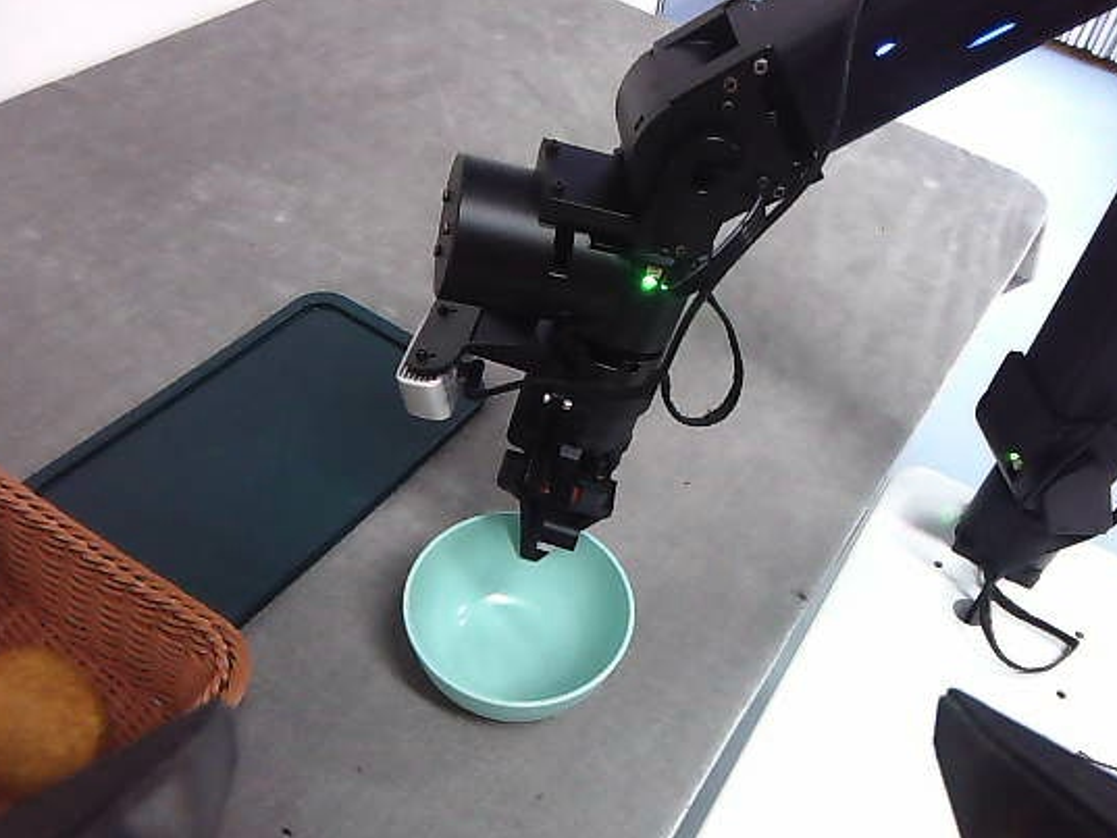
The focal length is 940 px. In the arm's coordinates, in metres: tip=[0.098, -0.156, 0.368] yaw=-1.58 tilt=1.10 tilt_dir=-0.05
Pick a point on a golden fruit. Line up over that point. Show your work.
Golden fruit: at (28, 718)
Going straight down, the gripper lands: below the image
Error right in the image ~ -0.226 m
Error up in the image ~ 0.149 m
Image right, in the arm's axes = (cos(yaw), sin(yaw)) = (cos(-1.58), sin(-1.58)) = (-0.009, -1.000)
Image up, in the arm's axes = (-sin(yaw), cos(yaw)) = (1.000, -0.009)
Move = error right * image right + error up * image up = -0.226 * (-0.009, -1.000) + 0.149 * (1.000, -0.009) = (0.151, 0.225) m
New position = tip + move = (0.098, -0.156) + (0.151, 0.225) = (0.249, 0.069) m
Distance to move = sqrt(0.151**2 + 0.225**2) = 0.271 m
Lined up already (within 0.02 m)? 0.271 >= 0.02, so no
